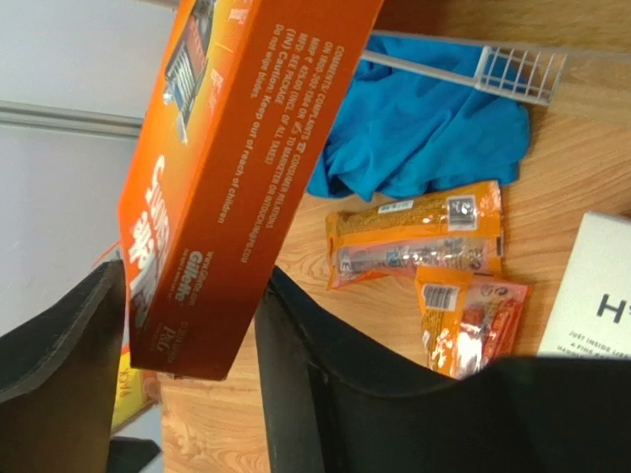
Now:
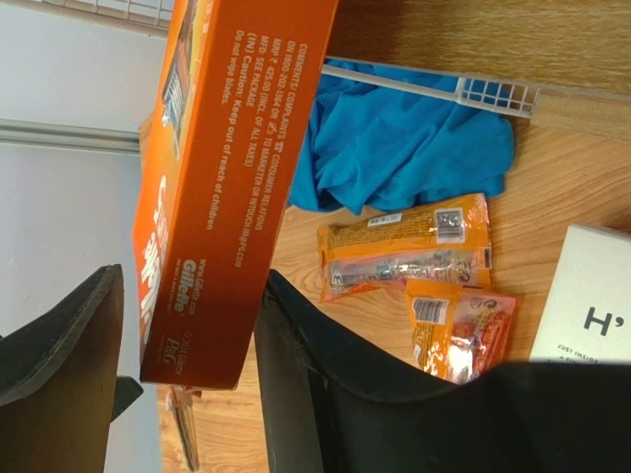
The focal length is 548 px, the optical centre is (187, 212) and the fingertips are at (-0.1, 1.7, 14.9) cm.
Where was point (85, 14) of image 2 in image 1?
out of view
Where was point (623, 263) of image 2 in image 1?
out of view
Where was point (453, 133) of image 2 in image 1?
[469, 119]
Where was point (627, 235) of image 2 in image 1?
out of view
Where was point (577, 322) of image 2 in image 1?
[590, 310]
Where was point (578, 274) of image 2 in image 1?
[593, 262]
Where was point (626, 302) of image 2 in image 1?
out of view
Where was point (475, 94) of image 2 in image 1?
[494, 79]
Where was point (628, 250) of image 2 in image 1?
out of view
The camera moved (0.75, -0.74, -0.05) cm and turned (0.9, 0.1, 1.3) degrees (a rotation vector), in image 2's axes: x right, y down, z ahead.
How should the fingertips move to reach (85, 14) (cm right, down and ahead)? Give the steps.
In image 1: out of view, so can't triangulate
Estimated depth ≈ 19.7 cm
Right of the camera = (x - centre x) * depth / focal length = (85 - 187) * 19.7 / 548 = -3.7 cm
Down from the camera = (y - centre y) * depth / focal length = (14 - 212) * 19.7 / 548 = -7.1 cm
From the fingertips = (right, down, depth) - fingertips = (-3.7, -7.1, 19.7) - (-0.1, 1.7, 14.9) = (-3.6, -8.8, 4.8) cm
Would closing now pinch that exact spot? no
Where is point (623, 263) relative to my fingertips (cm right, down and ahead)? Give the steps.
In image 1: out of view, so can't triangulate
Estimated depth ≈ 27.1 cm
Right of the camera ≈ 21.9 cm
Down from the camera ≈ 2.6 cm
From the fingertips = (right, down, depth) - fingertips = (21.9, 2.6, 27.1) - (-0.1, 1.7, 14.9) = (22.0, 0.9, 12.2) cm
Would closing now pinch that exact spot? no
